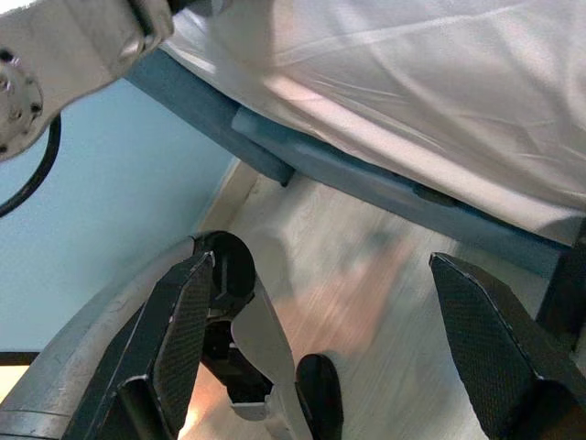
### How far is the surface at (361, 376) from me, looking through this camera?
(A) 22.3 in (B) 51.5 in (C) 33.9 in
(A) 22.3 in

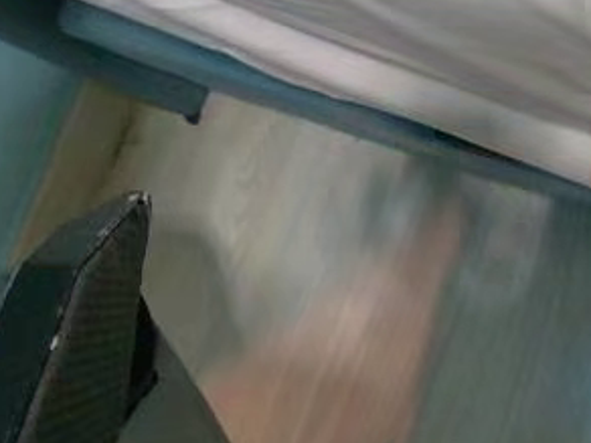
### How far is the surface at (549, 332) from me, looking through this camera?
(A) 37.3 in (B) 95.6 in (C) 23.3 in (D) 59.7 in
(C) 23.3 in

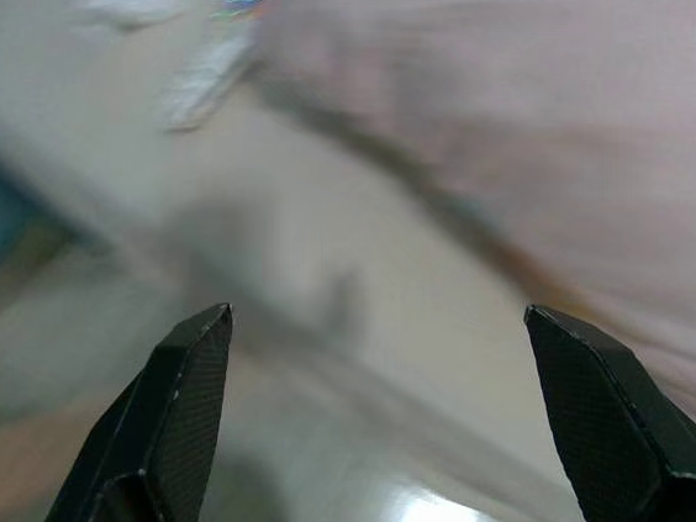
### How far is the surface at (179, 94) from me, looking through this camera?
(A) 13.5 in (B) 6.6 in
(A) 13.5 in

